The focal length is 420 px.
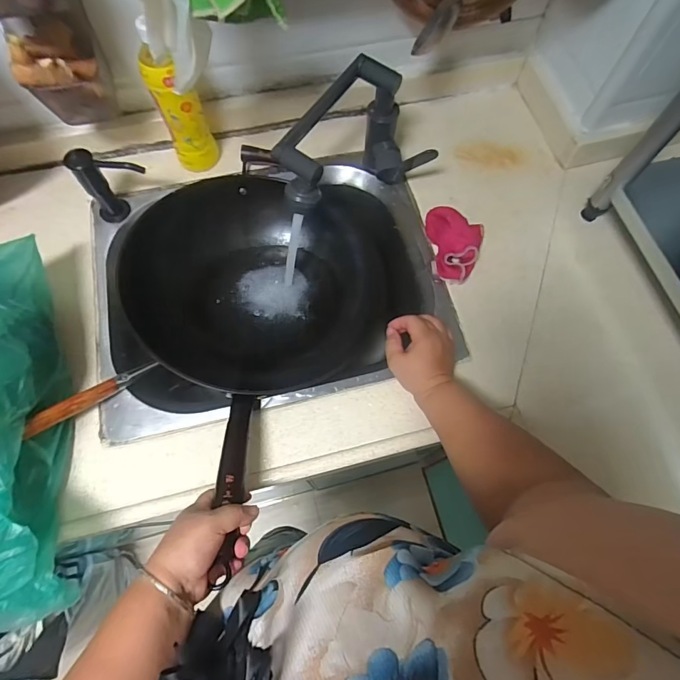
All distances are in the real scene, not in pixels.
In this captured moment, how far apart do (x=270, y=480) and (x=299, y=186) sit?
1.222 ft

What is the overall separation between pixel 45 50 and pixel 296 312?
0.458m

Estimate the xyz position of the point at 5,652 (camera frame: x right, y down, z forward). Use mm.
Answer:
(-701, 655, 882)

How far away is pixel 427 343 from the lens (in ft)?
1.704

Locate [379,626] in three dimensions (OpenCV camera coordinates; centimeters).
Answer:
(2.2, 15.6, 22.7)

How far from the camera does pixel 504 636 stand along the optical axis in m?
0.178

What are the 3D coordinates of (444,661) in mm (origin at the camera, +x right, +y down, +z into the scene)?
(46, 143, 184)

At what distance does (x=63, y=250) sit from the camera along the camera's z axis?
2.144ft

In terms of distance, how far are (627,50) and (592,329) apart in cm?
38.3

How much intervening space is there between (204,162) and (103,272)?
0.241 metres

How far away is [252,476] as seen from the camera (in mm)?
523

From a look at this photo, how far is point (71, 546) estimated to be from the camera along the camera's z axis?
1.068m

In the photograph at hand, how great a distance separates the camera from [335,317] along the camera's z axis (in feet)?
2.242

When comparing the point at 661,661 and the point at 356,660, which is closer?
the point at 661,661

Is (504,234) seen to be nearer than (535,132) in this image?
Yes

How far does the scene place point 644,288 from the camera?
1.960 feet

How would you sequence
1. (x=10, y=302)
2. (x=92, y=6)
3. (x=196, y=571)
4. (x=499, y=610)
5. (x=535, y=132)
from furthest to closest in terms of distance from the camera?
1. (x=535, y=132)
2. (x=92, y=6)
3. (x=10, y=302)
4. (x=196, y=571)
5. (x=499, y=610)

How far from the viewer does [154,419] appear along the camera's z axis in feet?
1.816

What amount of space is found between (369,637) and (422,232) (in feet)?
1.831

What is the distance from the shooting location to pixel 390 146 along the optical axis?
638mm

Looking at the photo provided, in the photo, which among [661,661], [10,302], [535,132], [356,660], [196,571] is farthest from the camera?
[535,132]

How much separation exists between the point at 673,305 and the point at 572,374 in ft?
0.517

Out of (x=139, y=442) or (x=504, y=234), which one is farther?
(x=504, y=234)
